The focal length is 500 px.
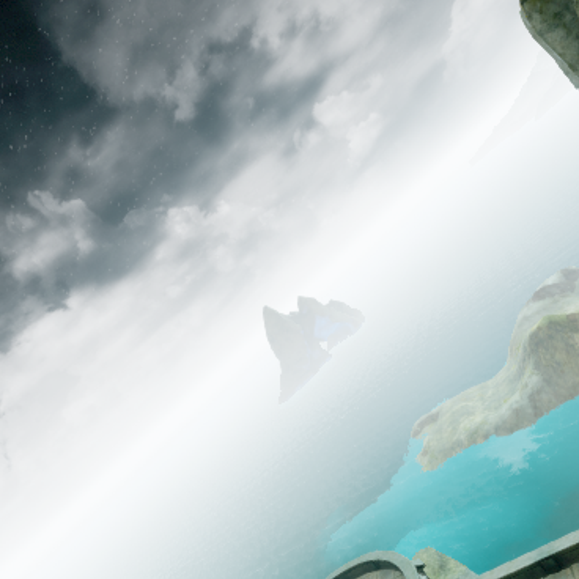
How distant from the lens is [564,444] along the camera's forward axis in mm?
49191

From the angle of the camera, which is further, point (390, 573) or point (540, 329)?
point (540, 329)

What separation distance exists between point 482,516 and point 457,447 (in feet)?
39.9

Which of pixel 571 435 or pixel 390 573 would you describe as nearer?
pixel 390 573

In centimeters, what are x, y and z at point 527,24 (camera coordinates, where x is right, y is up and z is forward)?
(635, 688, 1447)

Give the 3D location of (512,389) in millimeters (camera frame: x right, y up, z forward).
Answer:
(27399, -12649, 60869)

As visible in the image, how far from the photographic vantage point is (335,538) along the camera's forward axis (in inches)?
2648

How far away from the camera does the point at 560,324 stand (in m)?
53.9

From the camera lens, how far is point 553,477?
47902 millimetres

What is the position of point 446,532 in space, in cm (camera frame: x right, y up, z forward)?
(1609, -2506, 4876)

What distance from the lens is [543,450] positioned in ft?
165

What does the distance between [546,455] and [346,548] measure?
3029 cm

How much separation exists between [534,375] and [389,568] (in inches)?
1338

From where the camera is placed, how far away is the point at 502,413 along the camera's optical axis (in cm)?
5644

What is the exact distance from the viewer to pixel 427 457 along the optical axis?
206 ft

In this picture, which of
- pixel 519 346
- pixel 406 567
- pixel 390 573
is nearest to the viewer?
pixel 406 567

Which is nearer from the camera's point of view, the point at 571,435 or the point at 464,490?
the point at 571,435

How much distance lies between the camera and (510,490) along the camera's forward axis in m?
50.2

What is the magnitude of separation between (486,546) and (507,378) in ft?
79.9

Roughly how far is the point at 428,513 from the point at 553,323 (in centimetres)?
2536

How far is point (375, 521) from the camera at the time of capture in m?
63.7

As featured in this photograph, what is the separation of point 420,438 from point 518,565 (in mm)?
51781

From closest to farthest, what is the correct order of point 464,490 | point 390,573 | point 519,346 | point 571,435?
point 390,573 < point 571,435 < point 464,490 < point 519,346
